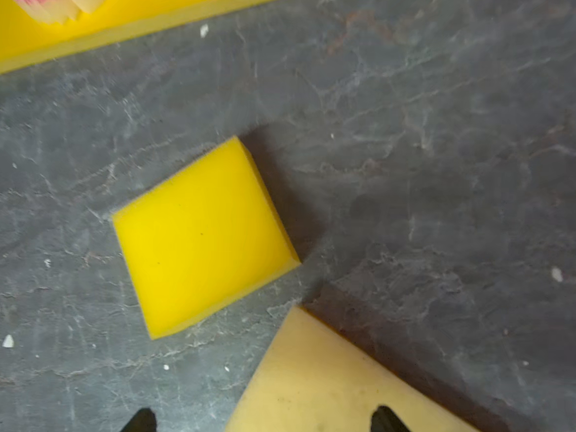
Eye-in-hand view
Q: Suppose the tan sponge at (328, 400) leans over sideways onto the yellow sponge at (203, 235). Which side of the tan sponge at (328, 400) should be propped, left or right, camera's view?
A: left
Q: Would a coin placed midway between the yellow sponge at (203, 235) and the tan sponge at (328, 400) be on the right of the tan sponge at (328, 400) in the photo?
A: no
